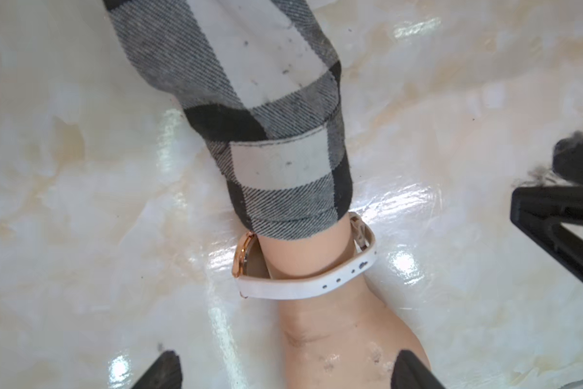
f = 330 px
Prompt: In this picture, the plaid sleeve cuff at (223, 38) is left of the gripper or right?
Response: left

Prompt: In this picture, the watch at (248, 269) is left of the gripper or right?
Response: left

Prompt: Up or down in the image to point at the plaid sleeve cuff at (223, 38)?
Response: up

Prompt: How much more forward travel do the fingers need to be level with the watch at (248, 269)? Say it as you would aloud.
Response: six centimetres

